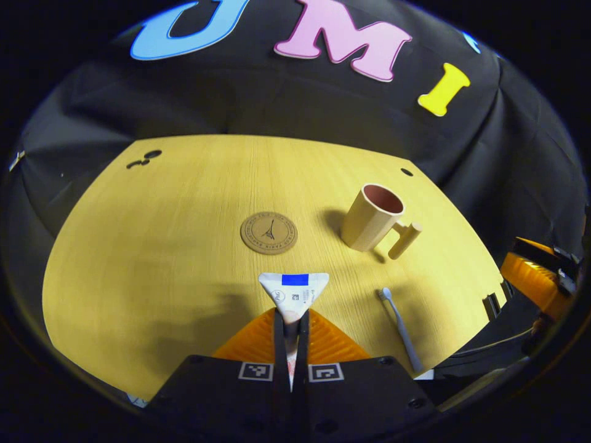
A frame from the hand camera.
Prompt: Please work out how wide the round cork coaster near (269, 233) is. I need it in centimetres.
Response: 9.2 cm

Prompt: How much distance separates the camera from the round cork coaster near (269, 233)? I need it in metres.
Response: That's 0.312 m.

